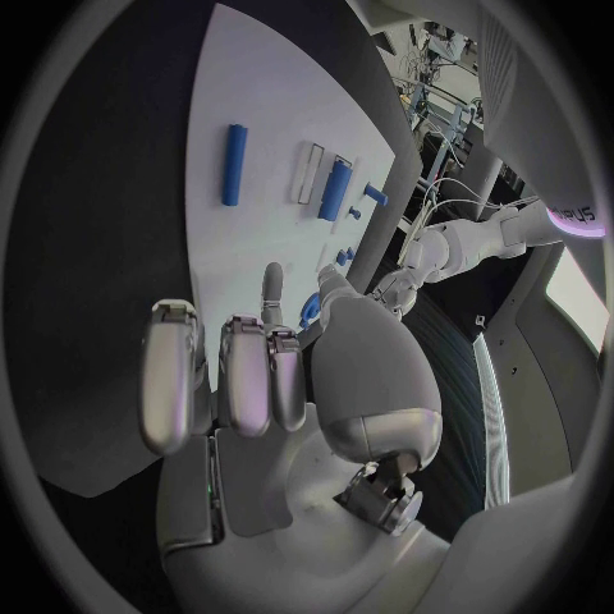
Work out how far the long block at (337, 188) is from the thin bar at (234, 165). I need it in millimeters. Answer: 122 millimeters.
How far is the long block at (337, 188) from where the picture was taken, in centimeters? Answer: 18.3 centimeters.
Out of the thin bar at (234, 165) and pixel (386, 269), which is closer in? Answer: The thin bar at (234, 165).
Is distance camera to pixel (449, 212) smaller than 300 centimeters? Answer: Yes.
